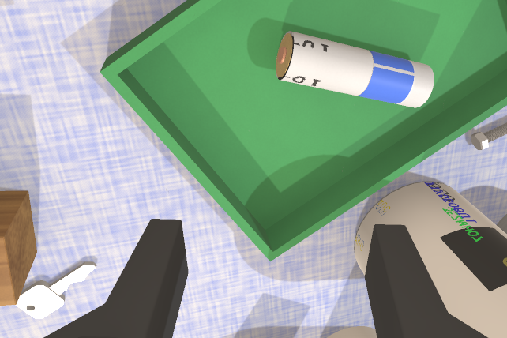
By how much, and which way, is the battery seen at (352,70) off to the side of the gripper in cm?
Right: 3.1 centimeters
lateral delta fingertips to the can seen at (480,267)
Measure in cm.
Right: 8.6 centimeters
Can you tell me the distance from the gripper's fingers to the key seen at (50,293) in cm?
18.2 centimeters
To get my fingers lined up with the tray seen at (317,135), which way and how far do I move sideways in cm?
Right: 1.9 centimeters
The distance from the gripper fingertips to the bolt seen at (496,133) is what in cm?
19.4 centimeters
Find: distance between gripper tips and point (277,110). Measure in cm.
12.2 centimeters
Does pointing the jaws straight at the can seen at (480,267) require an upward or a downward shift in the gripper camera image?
Down
